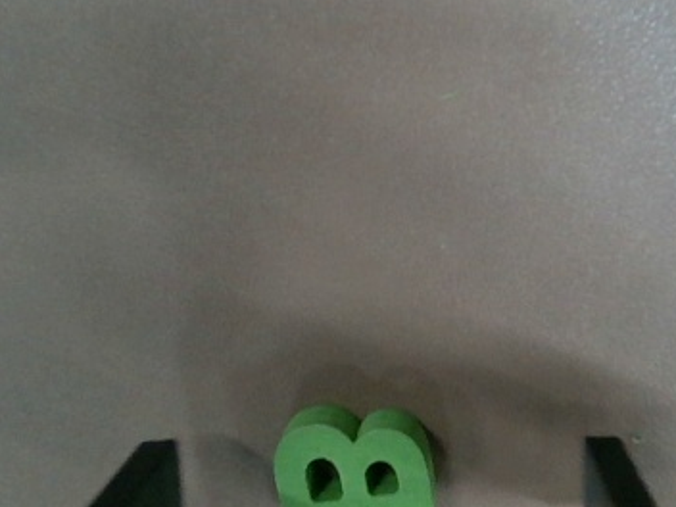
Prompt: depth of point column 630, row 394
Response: approximately 14.7 centimetres

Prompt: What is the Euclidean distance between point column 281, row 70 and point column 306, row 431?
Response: approximately 7.1 centimetres

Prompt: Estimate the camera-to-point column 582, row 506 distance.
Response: approximately 15.2 centimetres

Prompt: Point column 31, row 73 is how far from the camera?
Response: approximately 15.0 centimetres

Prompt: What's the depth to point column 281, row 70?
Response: approximately 14.1 centimetres

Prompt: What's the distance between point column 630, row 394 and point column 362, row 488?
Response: approximately 5.7 centimetres

